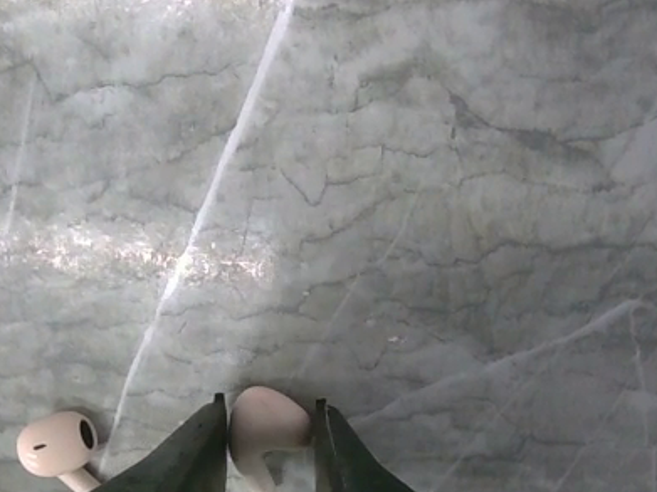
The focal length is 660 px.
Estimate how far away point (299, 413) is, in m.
0.15
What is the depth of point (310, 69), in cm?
12.2
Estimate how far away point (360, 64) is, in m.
0.12
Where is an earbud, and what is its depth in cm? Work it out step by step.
Location: (56, 444)
Opposite edges: (17, 453), (91, 453)
Size in the image = 91 - 17 = 74 px
Physical size ~ 1.7 cm
Distance from the camera = focal length * physical size / size in the image = 660 * 1.7 / 74 = 15.2 cm
